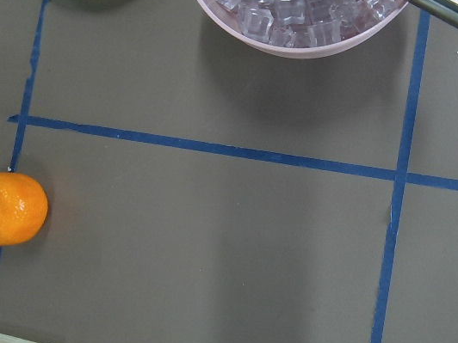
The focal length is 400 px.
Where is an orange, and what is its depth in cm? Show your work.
Location: (23, 202)
Edges: (24, 174), (24, 241)
Apparent size = 241 - 174 = 67 px
True size ≈ 6.7 cm
Depth = focal length · true size / apparent size = 400 · 6.7 / 67 = 40.0 cm
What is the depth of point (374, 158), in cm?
38.1
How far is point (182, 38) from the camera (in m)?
0.413
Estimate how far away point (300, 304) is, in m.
0.382
